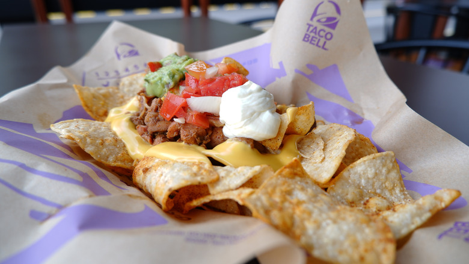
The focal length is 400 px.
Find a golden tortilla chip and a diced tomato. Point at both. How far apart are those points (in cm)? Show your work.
Golden tortilla chip: at (371, 184), depth: about 23.5 cm
Diced tomato: at (220, 84), depth: about 27.0 cm
Offset in the image plane: about 10.9 cm
Depth offset = 27.0 - 23.5 = 3.5 cm
Total distance = sqrt(offset in the image plane^2 + depth offset^2) = sqrt(10.9^2 + 3.5^2) = 11.4 cm
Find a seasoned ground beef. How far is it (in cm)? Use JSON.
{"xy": [171, 128], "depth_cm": 26.6}
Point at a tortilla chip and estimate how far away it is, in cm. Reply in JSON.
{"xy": [173, 181], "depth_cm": 21.8}
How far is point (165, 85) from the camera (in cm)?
28.6
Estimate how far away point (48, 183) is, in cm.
21.1
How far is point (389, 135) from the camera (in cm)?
27.9
